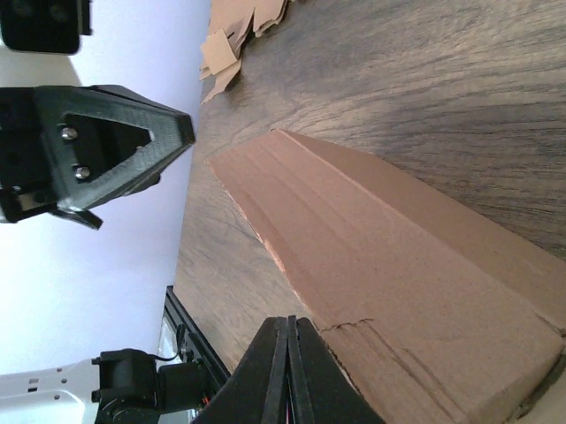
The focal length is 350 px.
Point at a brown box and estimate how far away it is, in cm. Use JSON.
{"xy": [437, 306], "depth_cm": 9.8}
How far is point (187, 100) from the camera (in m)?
0.733
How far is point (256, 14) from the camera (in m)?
0.460
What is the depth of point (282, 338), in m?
0.079
